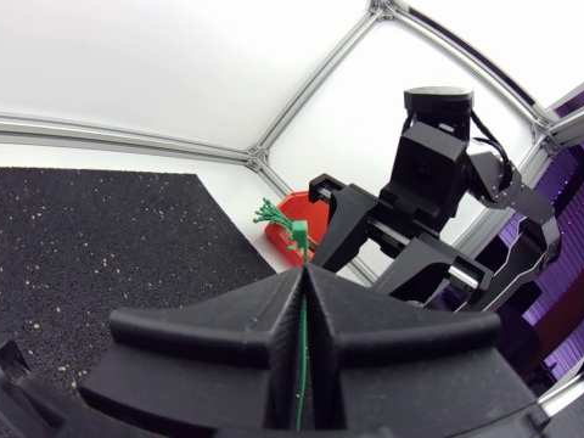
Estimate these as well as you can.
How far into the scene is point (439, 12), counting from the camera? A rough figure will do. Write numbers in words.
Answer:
Twenty-two inches.
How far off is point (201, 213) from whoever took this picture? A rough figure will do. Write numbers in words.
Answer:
Twenty-one inches.
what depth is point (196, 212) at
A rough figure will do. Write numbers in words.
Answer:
Twenty-one inches.
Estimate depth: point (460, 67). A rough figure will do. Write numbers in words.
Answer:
Twenty-six inches.
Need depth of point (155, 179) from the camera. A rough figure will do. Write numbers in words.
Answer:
Twenty inches.
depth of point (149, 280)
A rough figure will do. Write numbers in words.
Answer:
Thirteen inches.
